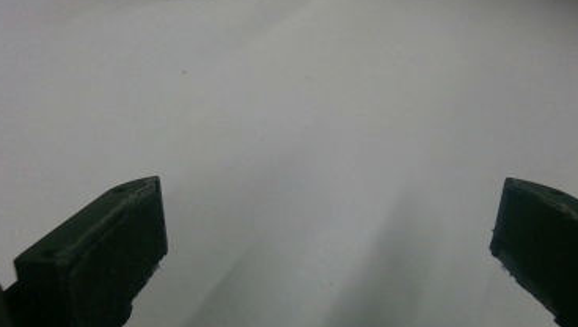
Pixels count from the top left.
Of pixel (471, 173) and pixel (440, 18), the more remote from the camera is pixel (440, 18).
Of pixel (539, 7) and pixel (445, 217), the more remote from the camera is pixel (539, 7).
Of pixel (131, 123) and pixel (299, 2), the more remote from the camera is pixel (299, 2).
